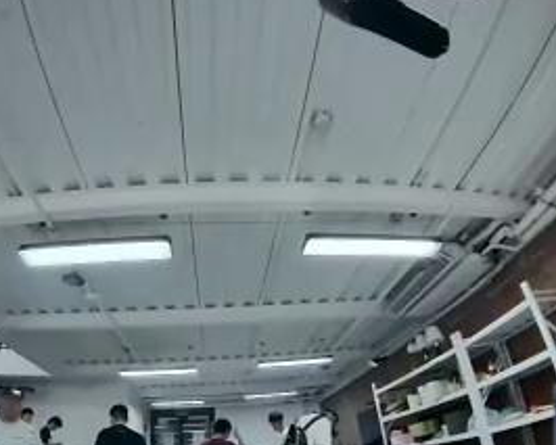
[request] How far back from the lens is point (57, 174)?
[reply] around 190.7 cm
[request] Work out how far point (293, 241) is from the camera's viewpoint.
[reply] around 295.4 cm
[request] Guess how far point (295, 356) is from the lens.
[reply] around 469.4 cm
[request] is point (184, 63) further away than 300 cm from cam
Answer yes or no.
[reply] no
